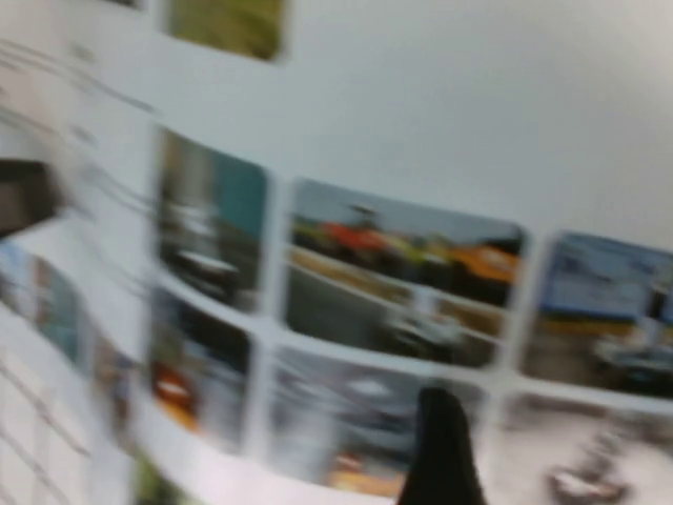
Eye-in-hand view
[request] How far away does pixel x=442, y=471 sit from the point where this was shot in inches? Answer in a sentence.
[reply] Its depth is about 3.4 inches.
[request] Is pixel x=445, y=441 farther from the camera than pixel x=18, y=357, or is it the other way around? Answer in a sentence.
[reply] I think pixel x=18, y=357.
[request] What's the distance to pixel x=25, y=303 from the camera position in inches? Answer in a sentence.
[reply] The camera is 11.9 inches from pixel x=25, y=303.
[request] Next, the distance between pixel x=442, y=471 and pixel x=445, y=441. Measure in inches. Answer in a sentence.
[reply] That's roughly 0.3 inches.
[request] So how far away from us is pixel x=442, y=463 in this picture in inches? Answer in a sentence.
[reply] It's about 3.5 inches away.
[request] Guess how far pixel x=21, y=319 is from the lens. Measure in inches. Tell me briefly.
[reply] Around 12.2 inches.
[request] I'd like the distance from the camera to pixel x=38, y=483. Measure in inches. Answer in a sentence.
[reply] I'd estimate 13.2 inches.
